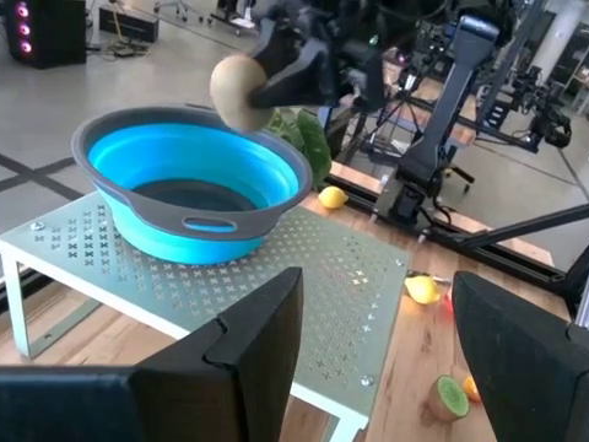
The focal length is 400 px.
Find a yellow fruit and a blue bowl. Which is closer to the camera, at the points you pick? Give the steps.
Yellow fruit: at (334, 197), depth ≈ 78.1 cm
Blue bowl: at (200, 183), depth ≈ 43.0 cm
Depths: 43.0 < 78.1
Answer: blue bowl
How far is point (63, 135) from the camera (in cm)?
226.1
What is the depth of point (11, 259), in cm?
31.9
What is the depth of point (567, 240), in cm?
262.1
